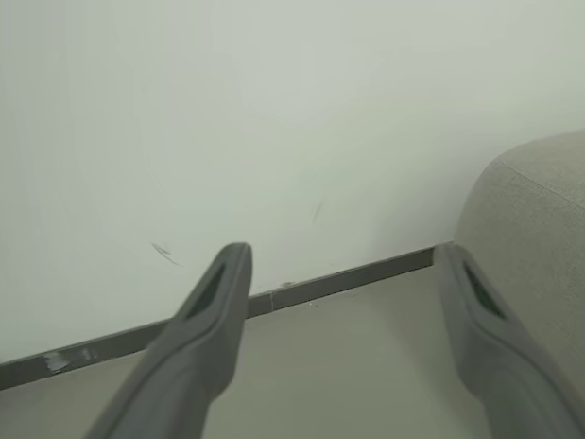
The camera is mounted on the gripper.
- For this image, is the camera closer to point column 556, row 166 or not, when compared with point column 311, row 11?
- yes
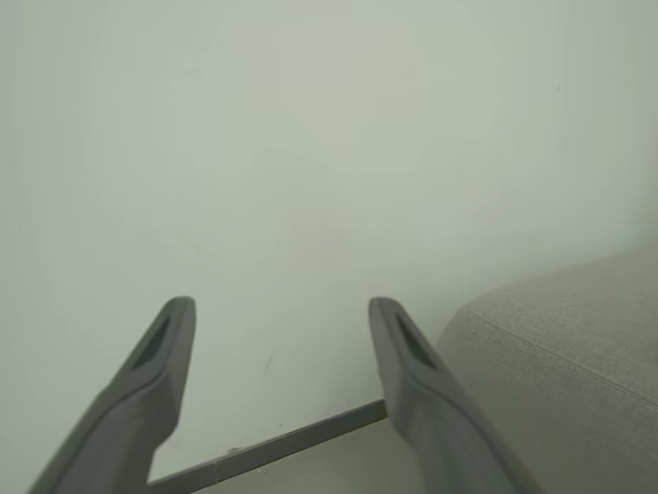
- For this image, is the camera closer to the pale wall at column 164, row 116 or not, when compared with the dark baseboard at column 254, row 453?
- yes
